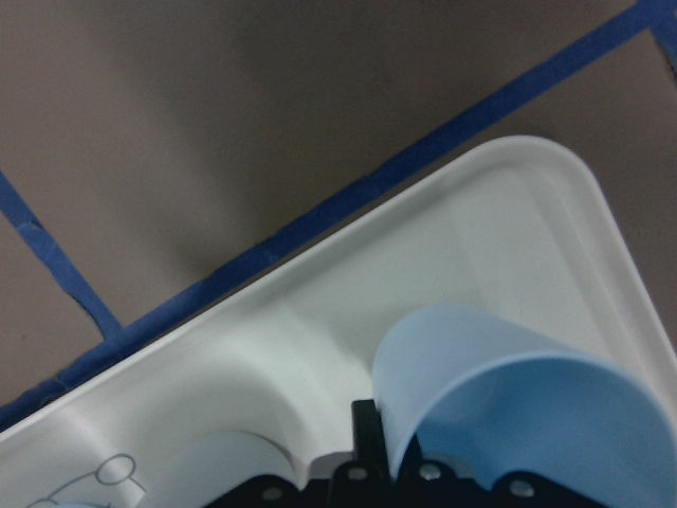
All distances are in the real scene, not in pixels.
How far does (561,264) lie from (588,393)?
0.186 ft

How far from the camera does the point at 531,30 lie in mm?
178

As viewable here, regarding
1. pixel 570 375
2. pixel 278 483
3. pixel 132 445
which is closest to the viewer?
pixel 278 483

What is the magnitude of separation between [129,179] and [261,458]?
0.119m

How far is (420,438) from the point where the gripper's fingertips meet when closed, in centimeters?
3.9

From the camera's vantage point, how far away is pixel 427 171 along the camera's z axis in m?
0.189

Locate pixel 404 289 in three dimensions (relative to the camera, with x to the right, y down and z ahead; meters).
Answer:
(0.025, 0.013, 0.196)

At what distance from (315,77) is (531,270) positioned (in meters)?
0.112

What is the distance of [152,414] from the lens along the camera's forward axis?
0.204 m

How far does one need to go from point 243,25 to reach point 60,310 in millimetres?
130

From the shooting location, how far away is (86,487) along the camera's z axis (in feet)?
0.692

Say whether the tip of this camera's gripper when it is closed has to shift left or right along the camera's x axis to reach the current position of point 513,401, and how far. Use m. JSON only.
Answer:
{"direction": "right", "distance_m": 0.053}

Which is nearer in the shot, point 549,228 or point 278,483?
point 278,483

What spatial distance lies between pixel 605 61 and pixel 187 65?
0.503 ft

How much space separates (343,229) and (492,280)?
64mm

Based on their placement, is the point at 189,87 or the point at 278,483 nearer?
the point at 278,483

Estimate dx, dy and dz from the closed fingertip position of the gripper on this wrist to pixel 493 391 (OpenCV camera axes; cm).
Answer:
(4.7, -0.4, 3.3)

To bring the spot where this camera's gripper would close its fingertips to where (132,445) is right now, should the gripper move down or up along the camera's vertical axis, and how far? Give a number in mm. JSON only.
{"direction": "down", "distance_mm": 23}

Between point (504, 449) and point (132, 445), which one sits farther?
point (132, 445)

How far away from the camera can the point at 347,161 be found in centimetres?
18.6

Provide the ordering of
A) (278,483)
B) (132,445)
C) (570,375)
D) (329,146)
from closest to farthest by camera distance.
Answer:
(278,483)
(570,375)
(329,146)
(132,445)

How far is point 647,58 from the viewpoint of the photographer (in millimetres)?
182

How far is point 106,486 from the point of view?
0.211 metres

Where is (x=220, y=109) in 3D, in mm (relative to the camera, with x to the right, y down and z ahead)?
(-44, -54, 180)

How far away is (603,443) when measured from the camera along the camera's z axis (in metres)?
0.152

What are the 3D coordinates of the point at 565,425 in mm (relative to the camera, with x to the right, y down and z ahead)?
(75, 57, 165)

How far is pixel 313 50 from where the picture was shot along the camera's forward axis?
17.7 centimetres
